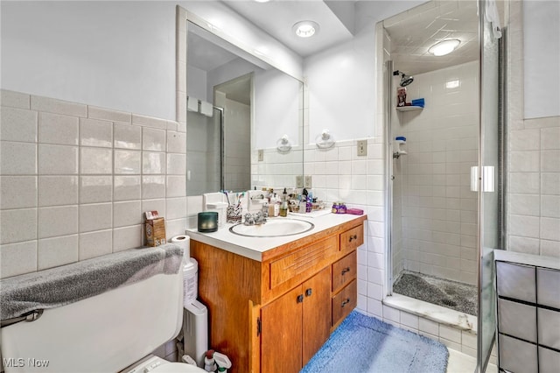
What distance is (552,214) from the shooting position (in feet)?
4.07

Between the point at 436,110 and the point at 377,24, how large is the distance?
3.83ft

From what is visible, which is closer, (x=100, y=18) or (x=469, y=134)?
(x=100, y=18)

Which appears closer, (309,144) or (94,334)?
(94,334)

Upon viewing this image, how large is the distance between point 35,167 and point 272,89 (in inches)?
58.5

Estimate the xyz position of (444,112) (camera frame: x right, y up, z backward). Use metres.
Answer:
(1.63, 0.73, -2.30)

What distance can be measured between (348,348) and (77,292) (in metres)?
1.42

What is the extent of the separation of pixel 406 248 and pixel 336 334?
1414mm

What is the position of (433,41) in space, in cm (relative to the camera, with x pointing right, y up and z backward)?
(120, 113, -183)

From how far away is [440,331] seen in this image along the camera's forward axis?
4.83ft

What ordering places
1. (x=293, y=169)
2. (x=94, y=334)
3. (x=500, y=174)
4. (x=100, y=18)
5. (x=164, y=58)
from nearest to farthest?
1. (x=94, y=334)
2. (x=100, y=18)
3. (x=164, y=58)
4. (x=500, y=174)
5. (x=293, y=169)

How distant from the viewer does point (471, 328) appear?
138 cm

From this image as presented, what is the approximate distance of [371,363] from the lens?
1.31m

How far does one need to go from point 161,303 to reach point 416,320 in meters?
1.56

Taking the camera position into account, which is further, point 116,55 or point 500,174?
point 500,174

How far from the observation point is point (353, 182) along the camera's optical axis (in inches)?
70.6

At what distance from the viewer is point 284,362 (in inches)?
41.9

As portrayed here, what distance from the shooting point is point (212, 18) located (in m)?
1.37

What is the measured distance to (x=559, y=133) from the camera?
1216mm

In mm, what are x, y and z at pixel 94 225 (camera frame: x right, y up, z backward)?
(-744, -156, -940)

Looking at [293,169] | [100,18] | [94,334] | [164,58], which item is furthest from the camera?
[293,169]

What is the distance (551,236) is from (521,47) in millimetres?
1048

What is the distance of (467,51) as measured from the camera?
6.39ft
